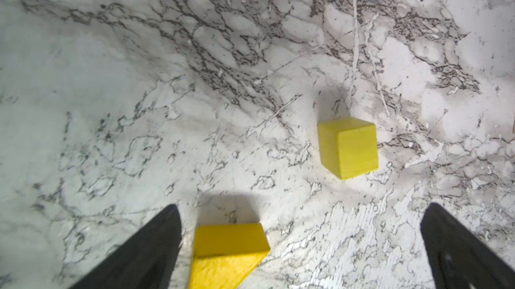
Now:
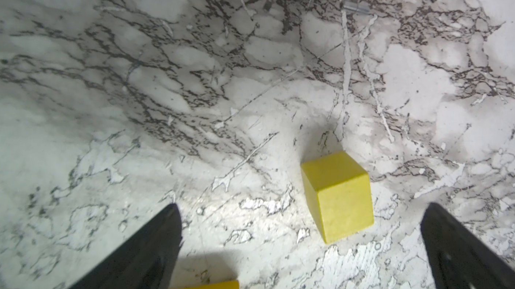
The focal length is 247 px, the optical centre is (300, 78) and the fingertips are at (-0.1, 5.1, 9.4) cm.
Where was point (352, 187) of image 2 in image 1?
[363, 134]
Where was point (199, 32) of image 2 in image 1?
[250, 5]
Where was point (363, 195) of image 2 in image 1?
[370, 142]
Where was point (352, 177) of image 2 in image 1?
[364, 126]
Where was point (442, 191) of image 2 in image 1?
[426, 165]
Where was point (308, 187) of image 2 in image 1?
[322, 145]
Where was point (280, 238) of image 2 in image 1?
[297, 189]
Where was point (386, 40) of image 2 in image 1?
[385, 33]
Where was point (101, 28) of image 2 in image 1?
out of view
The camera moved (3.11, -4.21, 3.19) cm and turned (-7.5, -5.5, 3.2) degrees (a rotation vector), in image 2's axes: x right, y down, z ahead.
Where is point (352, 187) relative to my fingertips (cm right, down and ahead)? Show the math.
Match in image 1: (363, 134)
Lens distortion: small
Without the rotation = (363, 134) rotated by (7.5, 5.5, -3.2) degrees = (390, 98)
Shift in y = 98 - 187 = -89 px
Pixels from centre = 98 - 78 = 20 px
Depth = (focal length · move down - pixels from centre · move ahead) / shift = (247 · (-4.21) - 20 · 3.19) / (-89) = (-1039.87 - 63.8) / (-89) = -1103.67 / (-89) = 12.4 cm
Right of the camera ≈ 2.6 cm
Down from the camera ≈ 5.1 cm
From the fingertips = (right, down, depth) - fingertips = (2.6, 5.1, 12.4) - (-0.1, 5.1, 9.4) = (2.7, 0.0, 3.0) cm
Would the fingertips close on that exact spot? no
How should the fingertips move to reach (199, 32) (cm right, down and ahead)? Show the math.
Match in image 1: (250, 5)
Lens distortion: small
Without the rotation = (250, 5) rotated by (7.5, 5.5, -3.2) degrees = (267, -28)
Shift in x = 267 - 199 = 68 px
Pixels from centre = 267 - 300 = -33 px
Depth = (focal length · move right - pixels from centre · move ahead) / shift = (247 · 3.11 - (-33) · 3.19) / 68 = (768.17 - (-105.27)) / 68 = 873.44 / 68 = 12.8 cm
Right of the camera = (x - centre x) · depth / focal length = (199 - 300) · 12.8 / 247 = -5.2 cm
Down from the camera = (y - centre y) · depth / focal length = (32 - 78) · 12.8 / 247 = -2.4 cm
From the fingertips = (right, down, depth) - fingertips = (-5.2, -2.4, 12.8) - (-0.1, 5.1, 9.4) = (-5.1, -7.5, 3.4) cm
Would the fingertips close on that exact spot? no
